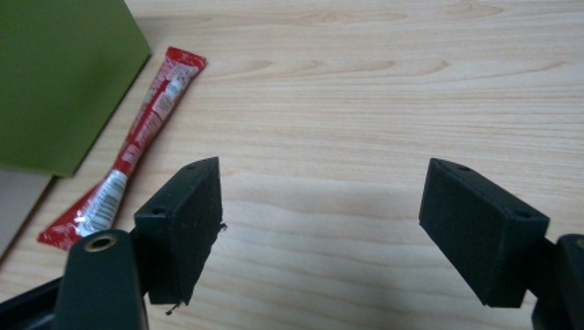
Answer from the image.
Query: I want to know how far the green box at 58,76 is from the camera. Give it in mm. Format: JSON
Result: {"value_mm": 159}
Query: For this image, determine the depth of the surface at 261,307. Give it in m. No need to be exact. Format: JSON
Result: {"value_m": 0.12}
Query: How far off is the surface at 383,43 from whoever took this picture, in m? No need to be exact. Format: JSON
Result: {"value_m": 0.21}
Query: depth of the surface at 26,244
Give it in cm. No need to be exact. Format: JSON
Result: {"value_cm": 15}
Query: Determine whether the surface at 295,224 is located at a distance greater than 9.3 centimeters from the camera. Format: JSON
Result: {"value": true}
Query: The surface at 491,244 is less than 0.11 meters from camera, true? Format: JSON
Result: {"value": true}
